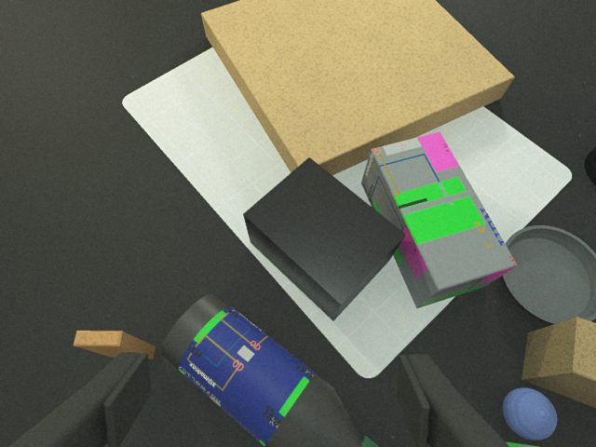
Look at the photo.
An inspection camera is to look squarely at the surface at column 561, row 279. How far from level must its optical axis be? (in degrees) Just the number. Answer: 90
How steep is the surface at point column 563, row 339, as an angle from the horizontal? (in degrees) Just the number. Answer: 90
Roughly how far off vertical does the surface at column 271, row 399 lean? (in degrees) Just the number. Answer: 84
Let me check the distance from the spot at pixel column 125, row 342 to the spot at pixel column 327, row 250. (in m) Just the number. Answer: 0.132
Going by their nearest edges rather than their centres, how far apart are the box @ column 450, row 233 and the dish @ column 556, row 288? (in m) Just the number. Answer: 0.009
